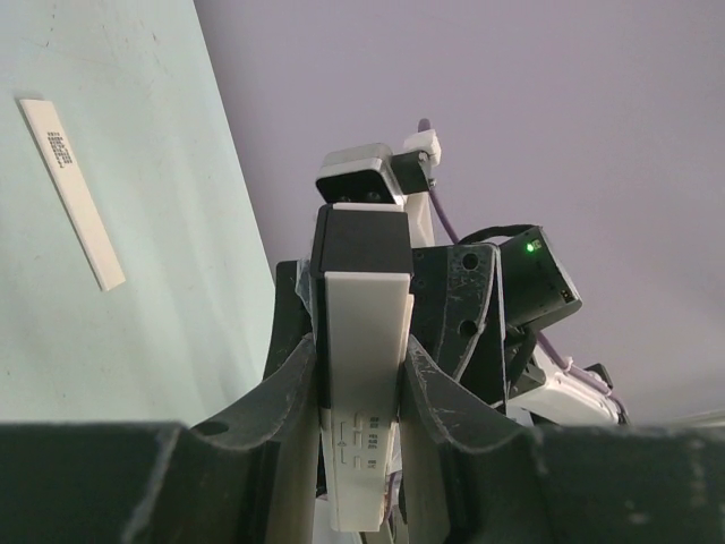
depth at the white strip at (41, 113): 327mm
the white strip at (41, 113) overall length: 150mm
